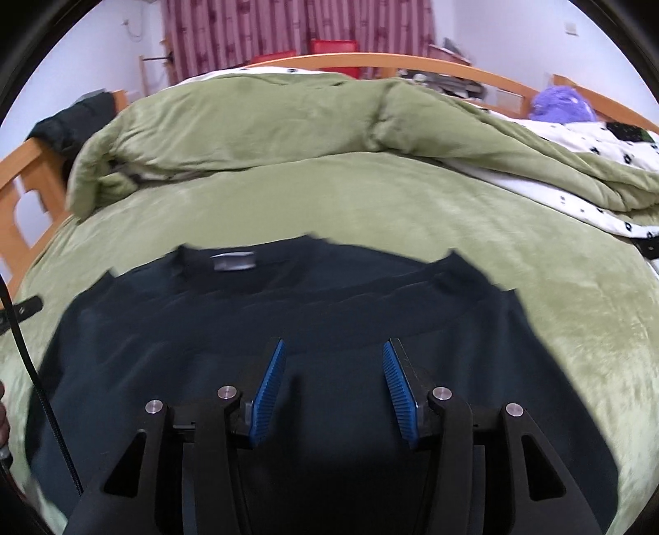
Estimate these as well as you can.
> Checking: how far is the point at [233, 414] from the heaped duvet @ [288, 119] in m?
approx. 0.574 m
> So how far away from us is the heaped duvet @ [288, 119] in this picture in m?
approx. 0.476 m
> Give the depth of the point at [160, 376] relative to the camera. I need it in m.
approx. 0.135 m
> The point at [221, 475] and the point at [260, 261]: which one is nearer to the camera?
the point at [221, 475]
> depth of the point at [180, 182]
I need it in m.
approx. 0.483 m
> Depth comparison between the point at [289, 202] and the point at [485, 90]: which is farther?
the point at [485, 90]
> What's the distance from my viewpoint to the point at [233, 414] in m?
approx. 0.069 m
